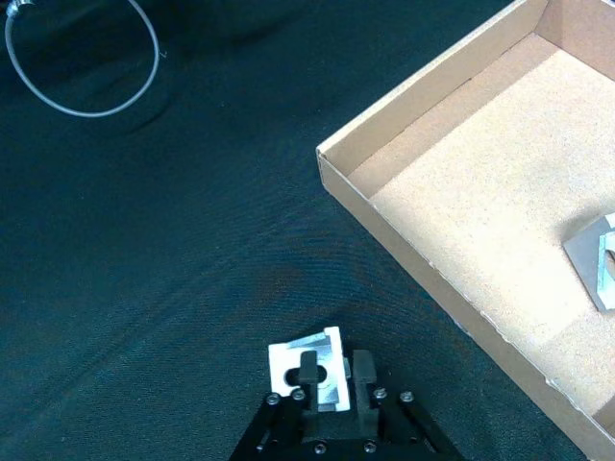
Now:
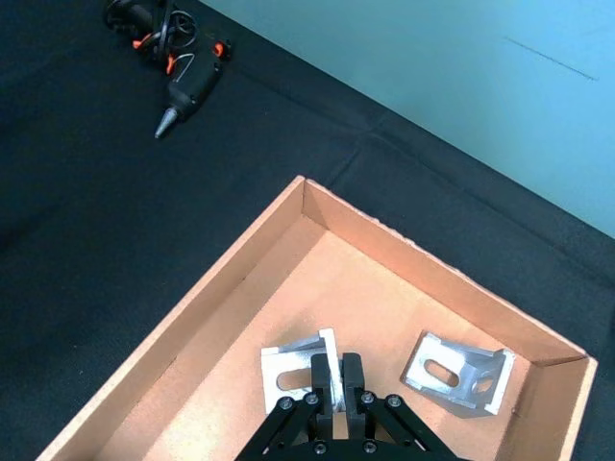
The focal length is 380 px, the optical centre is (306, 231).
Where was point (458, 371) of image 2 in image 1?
out of view
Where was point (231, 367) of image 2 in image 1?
[455, 143]
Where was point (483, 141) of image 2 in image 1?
out of view
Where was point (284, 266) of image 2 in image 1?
[512, 74]
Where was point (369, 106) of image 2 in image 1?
out of view
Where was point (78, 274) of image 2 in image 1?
[322, 61]
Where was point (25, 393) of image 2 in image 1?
[283, 135]
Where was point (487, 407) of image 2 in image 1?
out of view
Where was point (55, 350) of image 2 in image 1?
[305, 110]
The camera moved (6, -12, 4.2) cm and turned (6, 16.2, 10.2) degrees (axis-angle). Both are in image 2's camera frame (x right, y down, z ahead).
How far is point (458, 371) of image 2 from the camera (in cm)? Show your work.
In image 1: out of view, so can't triangulate
Depth: about 22.9 cm
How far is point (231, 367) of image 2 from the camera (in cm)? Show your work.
In image 1: (455, 143)
Lens distortion: small
Corrected for the turn = (455, 143) rotated by (-6, -16.2, -10.2) degrees = (327, 174)
Parallax in y = 174 - 367 = -193 px
Pixels from centre = 174 - 231 = -57 px
Depth = (focal length * move down - pixels from centre * move ahead) / parallax = (380 * (-12) - (-57) * 4.2) / (-193) = (-4560 - (-239.4)) / (-193) = -4320.6 / (-193) = 22.4 cm
